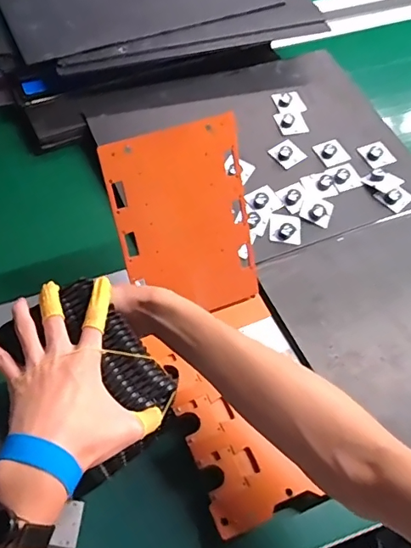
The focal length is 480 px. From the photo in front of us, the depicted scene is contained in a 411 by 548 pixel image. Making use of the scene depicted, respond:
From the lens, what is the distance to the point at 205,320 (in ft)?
1.60

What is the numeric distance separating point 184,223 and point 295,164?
310 millimetres

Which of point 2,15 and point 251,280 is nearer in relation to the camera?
point 251,280

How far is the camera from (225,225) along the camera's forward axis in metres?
0.58

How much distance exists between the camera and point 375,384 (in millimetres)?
630

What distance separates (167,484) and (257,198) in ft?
1.36

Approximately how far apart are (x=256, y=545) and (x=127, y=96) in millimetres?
696

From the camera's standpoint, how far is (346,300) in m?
0.69

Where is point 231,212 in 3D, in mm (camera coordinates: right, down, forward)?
(28, -74, 574)

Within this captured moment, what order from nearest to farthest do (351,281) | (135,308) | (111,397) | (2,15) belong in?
(111,397) < (135,308) < (351,281) < (2,15)

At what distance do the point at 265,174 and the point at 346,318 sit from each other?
0.27 metres

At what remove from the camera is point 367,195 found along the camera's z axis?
780mm

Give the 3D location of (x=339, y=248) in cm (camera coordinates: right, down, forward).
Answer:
(18.6, -3.8, 72.2)

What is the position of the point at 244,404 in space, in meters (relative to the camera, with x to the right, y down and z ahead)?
(0.034, 0.122, 0.467)

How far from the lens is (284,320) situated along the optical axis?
0.66 metres

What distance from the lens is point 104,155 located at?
495mm

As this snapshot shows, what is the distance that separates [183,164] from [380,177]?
0.38 m

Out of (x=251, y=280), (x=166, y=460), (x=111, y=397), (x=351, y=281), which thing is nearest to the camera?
(x=111, y=397)

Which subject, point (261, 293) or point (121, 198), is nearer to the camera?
point (121, 198)

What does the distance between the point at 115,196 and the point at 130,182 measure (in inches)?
0.86

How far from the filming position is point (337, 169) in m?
0.78

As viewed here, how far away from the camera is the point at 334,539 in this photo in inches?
21.05

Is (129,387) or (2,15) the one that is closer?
(129,387)
